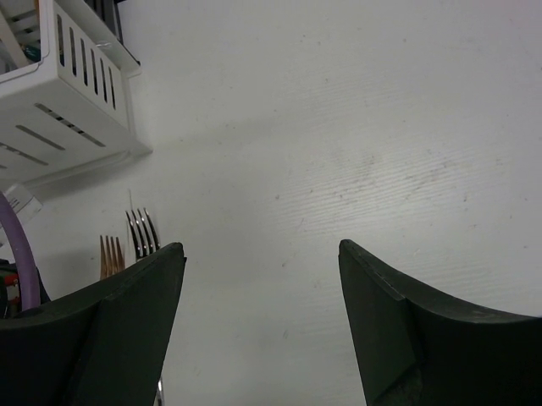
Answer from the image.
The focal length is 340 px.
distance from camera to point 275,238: 306 mm
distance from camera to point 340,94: 327 mm
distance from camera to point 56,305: 81 mm
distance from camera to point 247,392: 281 mm
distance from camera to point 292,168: 318 mm
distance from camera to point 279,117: 332 mm
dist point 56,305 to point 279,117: 281 mm
